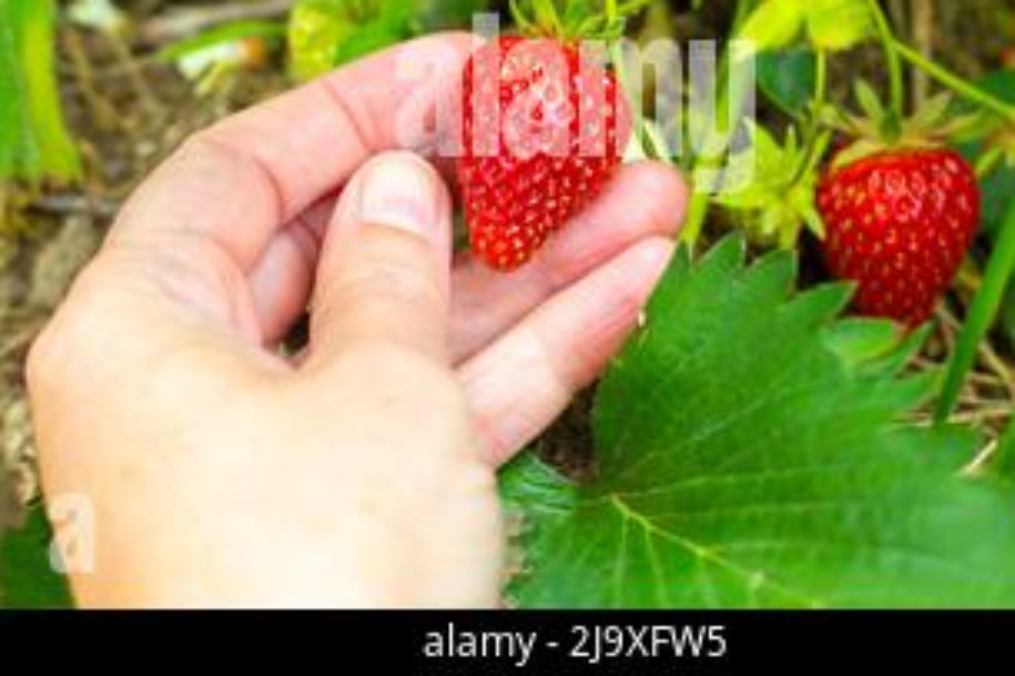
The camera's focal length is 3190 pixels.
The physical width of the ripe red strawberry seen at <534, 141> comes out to 2.2 cm.
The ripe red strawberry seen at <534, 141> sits 44.9 cm from the camera.
